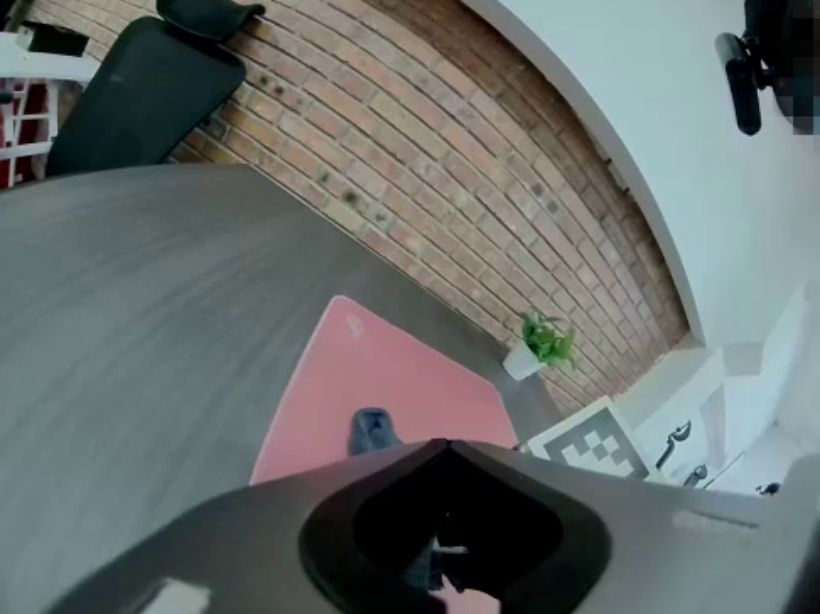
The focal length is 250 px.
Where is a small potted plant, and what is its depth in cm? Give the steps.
Pixel: (545, 346)
Opposite edges: (519, 342), (569, 362)
Size in the image = √((569 - 519)² + (362 - 342)²) = 54 px
Actual size ≈ 15.2 cm
Depth = focal length · actual size / size in the image = 250 · 15.2 / 54 = 70.4 cm
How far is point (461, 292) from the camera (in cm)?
79.2
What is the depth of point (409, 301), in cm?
61.0
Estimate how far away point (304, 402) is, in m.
0.227
